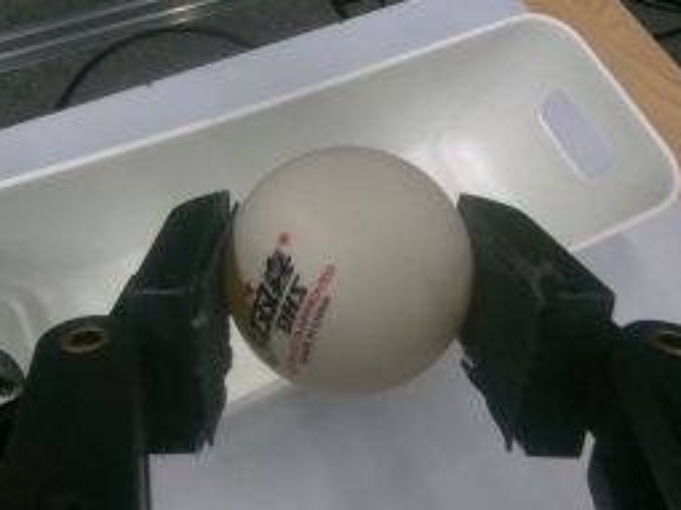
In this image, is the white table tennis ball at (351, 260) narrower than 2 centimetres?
No.
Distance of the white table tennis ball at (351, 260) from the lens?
Roughly 8.2 centimetres from the viewpoint.
